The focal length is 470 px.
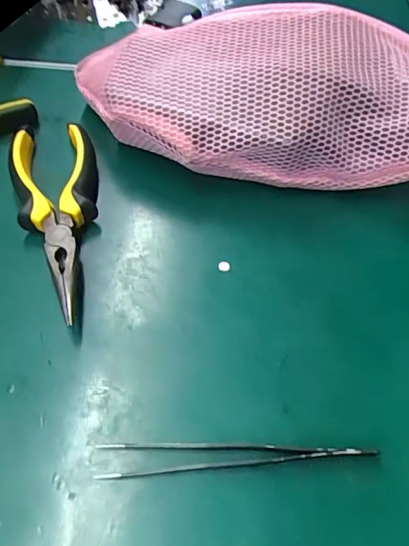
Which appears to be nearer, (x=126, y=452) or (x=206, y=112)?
(x=126, y=452)

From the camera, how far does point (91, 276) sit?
0.278 meters

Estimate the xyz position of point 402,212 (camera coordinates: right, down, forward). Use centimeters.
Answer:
(13.0, -4.0, 30.7)

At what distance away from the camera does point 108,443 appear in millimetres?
229

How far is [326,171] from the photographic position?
30.0 centimetres

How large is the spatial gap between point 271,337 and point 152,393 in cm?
7.3

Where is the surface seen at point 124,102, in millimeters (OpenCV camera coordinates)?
(-49, -105, 290)

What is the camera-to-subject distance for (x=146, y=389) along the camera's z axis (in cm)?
24.5

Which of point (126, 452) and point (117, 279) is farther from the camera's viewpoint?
point (117, 279)

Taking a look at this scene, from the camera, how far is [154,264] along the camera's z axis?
0.939ft

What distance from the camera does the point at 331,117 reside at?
0.931 feet

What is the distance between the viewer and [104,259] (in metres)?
0.286

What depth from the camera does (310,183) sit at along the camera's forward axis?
30.9 centimetres

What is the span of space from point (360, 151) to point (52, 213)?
192 millimetres

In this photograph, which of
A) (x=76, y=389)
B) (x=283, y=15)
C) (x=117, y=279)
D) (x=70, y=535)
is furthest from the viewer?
(x=283, y=15)

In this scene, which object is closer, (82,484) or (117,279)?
(82,484)

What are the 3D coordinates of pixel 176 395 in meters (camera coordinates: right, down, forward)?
(-0.015, 0.064, 0.245)

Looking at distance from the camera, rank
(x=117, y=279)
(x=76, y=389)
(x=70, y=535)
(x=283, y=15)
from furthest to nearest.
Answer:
(x=283, y=15) > (x=117, y=279) > (x=76, y=389) > (x=70, y=535)

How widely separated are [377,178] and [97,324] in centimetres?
19.7

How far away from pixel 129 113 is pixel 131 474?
8.07 inches

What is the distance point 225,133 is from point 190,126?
0.021m

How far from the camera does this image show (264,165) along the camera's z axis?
0.296m

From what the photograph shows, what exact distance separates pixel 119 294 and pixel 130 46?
0.163m
